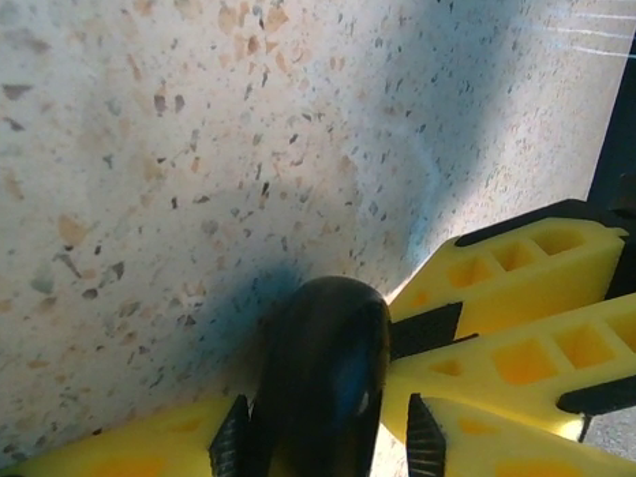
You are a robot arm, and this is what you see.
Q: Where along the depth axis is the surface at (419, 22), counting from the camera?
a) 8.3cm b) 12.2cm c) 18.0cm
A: b) 12.2cm
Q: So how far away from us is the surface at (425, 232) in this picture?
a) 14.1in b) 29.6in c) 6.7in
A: c) 6.7in
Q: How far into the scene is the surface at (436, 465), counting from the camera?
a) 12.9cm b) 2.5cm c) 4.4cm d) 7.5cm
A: d) 7.5cm
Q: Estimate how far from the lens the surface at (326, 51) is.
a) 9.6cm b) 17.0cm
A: a) 9.6cm
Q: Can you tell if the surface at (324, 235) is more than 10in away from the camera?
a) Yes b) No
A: b) No
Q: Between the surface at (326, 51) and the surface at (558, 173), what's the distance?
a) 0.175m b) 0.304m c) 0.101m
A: b) 0.304m
